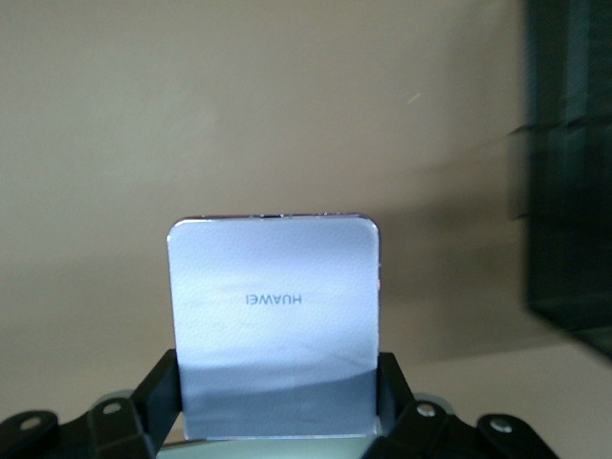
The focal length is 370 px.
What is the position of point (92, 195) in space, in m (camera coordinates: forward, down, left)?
(0.358, -0.035, 0.211)

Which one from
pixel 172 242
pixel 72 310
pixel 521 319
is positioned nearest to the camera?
pixel 172 242

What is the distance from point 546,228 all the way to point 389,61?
0.715ft

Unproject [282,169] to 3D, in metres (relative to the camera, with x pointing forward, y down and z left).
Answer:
(0.363, -0.060, 0.025)

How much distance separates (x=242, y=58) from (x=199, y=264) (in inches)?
10.78

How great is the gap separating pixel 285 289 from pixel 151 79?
299 millimetres

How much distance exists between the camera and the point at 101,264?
0.37m

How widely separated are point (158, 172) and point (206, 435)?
277mm

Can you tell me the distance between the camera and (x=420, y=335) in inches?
15.77

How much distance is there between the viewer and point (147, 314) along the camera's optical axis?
0.38m

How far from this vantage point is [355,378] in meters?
0.14

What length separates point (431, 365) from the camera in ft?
1.34

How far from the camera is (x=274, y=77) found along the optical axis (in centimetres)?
34.8

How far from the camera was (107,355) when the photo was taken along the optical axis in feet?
1.27

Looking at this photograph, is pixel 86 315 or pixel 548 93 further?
pixel 86 315

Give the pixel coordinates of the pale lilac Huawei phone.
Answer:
[274, 325]

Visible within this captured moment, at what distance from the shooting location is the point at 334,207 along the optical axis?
372mm

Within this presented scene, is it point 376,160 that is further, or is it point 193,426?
point 376,160
